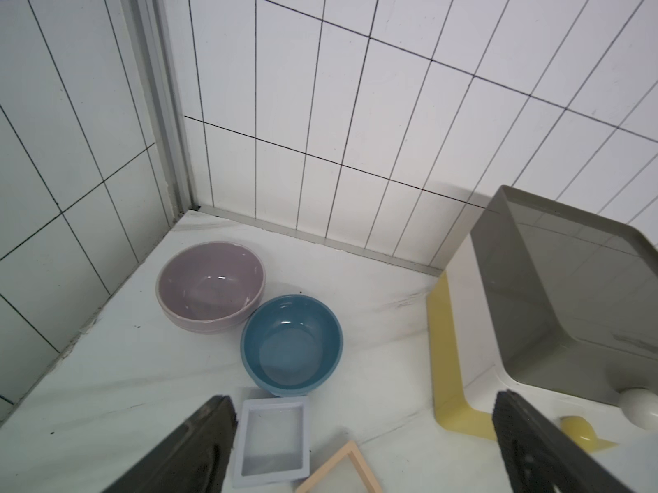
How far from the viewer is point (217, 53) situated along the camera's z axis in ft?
1.243

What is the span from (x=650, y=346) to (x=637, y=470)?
30.8cm

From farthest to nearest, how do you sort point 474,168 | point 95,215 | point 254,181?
point 254,181, point 474,168, point 95,215

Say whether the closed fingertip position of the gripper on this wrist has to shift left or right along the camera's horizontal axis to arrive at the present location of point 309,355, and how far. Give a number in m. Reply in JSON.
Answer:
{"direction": "left", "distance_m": 0.032}

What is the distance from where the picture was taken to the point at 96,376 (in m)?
0.314

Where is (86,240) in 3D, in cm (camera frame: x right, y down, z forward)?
(-29.1, -0.7, 36.3)

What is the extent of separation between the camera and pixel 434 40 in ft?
1.034

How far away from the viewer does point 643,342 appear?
188 mm

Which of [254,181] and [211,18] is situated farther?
[254,181]

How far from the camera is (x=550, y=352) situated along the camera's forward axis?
195mm

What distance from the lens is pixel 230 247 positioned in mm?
394

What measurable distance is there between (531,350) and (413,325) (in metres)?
0.220

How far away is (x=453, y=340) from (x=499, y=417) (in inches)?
10.91

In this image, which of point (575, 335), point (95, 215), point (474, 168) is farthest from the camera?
point (474, 168)

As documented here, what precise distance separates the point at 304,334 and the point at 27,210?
11.99 inches

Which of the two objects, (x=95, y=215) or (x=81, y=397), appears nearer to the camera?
(x=81, y=397)

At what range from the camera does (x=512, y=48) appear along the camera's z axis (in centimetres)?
30.3

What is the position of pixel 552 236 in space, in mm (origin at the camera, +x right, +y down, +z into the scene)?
(231, -10, 266)

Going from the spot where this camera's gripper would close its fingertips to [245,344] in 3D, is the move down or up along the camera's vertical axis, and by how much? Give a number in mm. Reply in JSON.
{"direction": "down", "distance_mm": 52}

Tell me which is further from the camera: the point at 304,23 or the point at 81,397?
the point at 304,23

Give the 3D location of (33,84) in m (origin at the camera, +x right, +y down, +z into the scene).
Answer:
(-0.271, -0.140, 0.284)

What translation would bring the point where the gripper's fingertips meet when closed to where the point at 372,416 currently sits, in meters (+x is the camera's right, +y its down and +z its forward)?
(0.045, 0.141, 0.234)

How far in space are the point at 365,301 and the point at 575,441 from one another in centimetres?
28.0

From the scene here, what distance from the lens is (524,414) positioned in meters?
0.074

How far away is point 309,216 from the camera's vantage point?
1.695 feet

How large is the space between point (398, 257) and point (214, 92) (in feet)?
1.300

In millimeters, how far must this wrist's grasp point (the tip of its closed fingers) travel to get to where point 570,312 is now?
206
